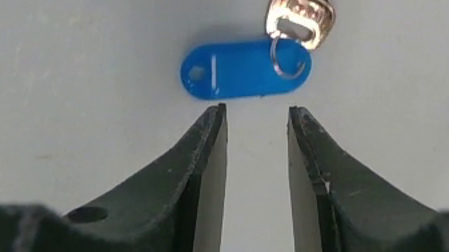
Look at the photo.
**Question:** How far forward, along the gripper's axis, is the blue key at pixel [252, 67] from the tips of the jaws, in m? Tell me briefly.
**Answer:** Estimated 0.04 metres.

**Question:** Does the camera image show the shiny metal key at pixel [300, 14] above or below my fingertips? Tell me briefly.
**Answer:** The shiny metal key at pixel [300, 14] appears above the fingertips in the camera image.

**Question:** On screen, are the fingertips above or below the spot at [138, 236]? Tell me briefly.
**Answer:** In the frame, the fingertips are above the spot at [138, 236].

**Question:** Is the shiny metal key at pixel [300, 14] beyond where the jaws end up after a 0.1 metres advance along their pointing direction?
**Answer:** no

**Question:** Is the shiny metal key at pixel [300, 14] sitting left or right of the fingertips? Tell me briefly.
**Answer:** Confirmed: right.

